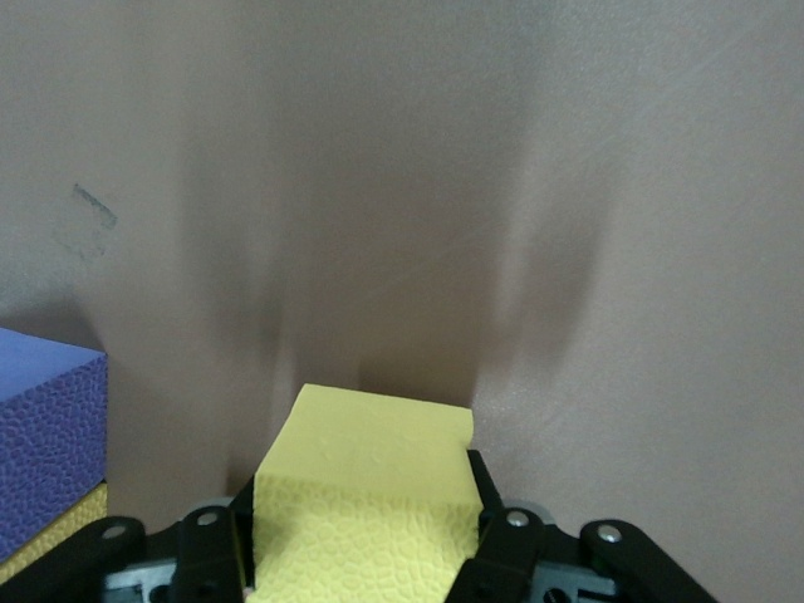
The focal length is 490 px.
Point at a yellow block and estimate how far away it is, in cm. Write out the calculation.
Location: (367, 501)
Edge pixels: (255, 492), (480, 503)
Size in the image = √((480 − 255)² + (503 − 492)²) = 225 px
Physical size ≈ 5.6 cm
Depth = focal length × physical size / size in the image = 490 × 5.6 / 225 = 12.2 cm
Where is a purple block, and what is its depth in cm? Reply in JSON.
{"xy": [52, 382], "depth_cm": 17.2}
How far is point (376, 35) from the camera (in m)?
0.15
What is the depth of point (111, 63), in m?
0.17
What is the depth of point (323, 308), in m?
0.18
